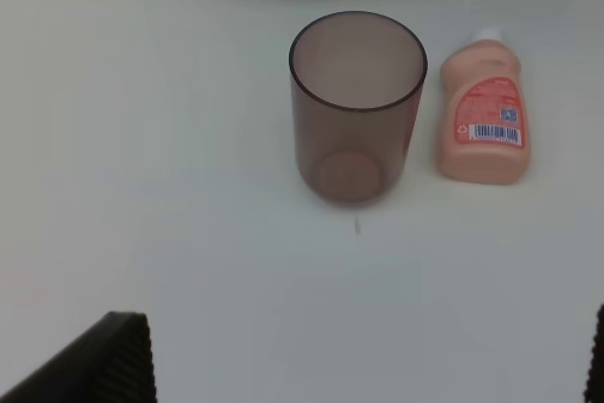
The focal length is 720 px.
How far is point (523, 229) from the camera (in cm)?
41.9
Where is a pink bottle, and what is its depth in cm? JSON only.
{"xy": [484, 144], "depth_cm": 41.5}
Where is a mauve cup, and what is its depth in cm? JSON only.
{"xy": [357, 62], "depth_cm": 37.6}
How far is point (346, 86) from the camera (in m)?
0.372
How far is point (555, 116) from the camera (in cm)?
47.1
